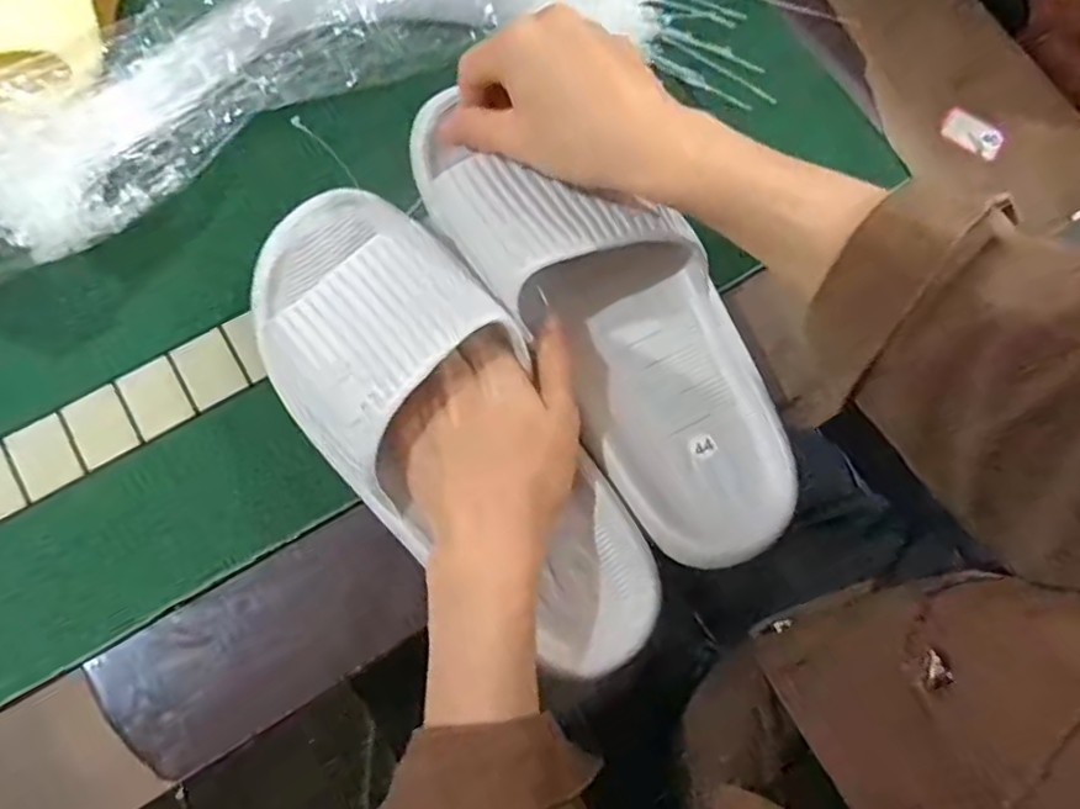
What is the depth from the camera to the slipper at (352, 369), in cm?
35.3
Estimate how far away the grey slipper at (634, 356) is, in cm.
37.3
